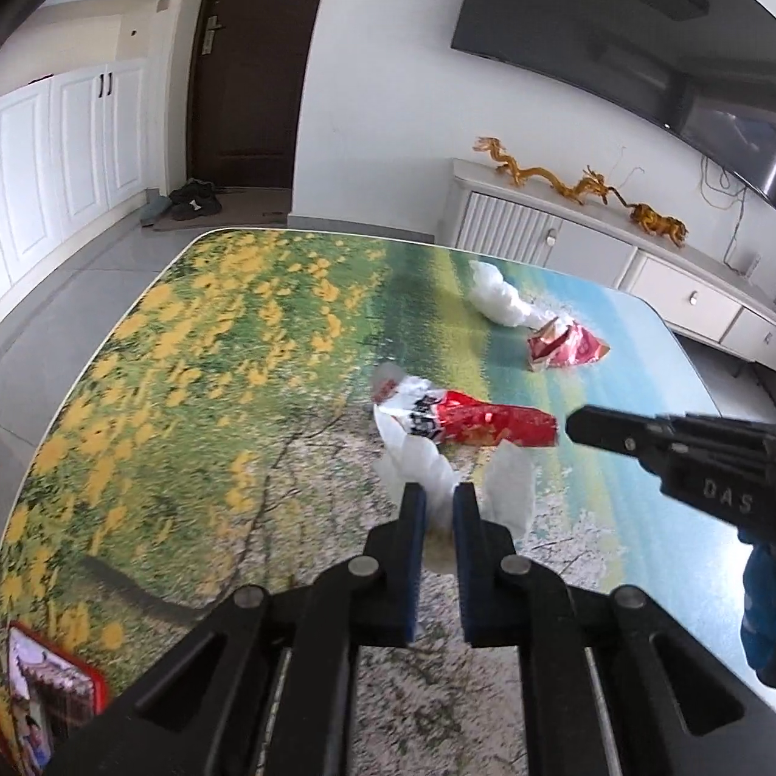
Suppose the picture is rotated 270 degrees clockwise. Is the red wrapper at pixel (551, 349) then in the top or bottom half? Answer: top
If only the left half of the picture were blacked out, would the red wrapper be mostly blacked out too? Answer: no
